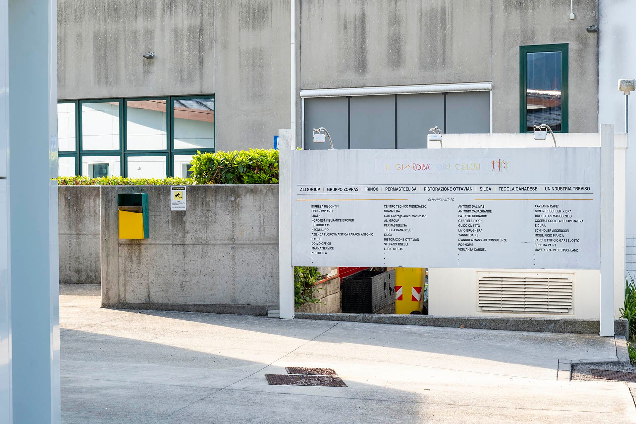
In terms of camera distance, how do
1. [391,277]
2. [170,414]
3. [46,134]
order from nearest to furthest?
[46,134], [170,414], [391,277]

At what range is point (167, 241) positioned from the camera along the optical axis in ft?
32.6

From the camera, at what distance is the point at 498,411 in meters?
5.34

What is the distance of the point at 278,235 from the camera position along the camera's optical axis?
31.6 ft

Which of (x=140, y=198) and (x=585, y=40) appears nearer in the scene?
(x=140, y=198)

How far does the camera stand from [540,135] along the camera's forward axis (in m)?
9.06

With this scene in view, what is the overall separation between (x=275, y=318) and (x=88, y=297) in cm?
376

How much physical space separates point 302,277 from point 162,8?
36.2ft

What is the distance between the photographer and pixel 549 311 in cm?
925

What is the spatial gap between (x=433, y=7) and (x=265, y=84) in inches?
181

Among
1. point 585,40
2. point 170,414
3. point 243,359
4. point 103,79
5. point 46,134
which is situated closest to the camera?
point 46,134

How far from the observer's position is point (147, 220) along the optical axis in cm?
998

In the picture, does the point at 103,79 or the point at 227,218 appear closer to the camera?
the point at 227,218

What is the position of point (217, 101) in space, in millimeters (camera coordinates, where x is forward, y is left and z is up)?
(17547, 2656, 2910)

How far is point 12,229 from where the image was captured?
3.43m

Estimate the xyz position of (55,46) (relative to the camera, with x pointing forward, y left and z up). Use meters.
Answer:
(3.53, 1.40, 0.88)

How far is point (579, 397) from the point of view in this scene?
19.0 feet

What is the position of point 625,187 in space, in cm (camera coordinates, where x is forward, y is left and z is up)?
(922, -427, 34)

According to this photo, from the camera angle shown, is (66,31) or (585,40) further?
(66,31)

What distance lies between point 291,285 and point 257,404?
4145 millimetres

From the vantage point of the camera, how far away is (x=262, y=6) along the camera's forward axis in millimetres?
17172

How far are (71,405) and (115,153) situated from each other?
47.7ft

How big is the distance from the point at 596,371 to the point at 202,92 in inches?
524
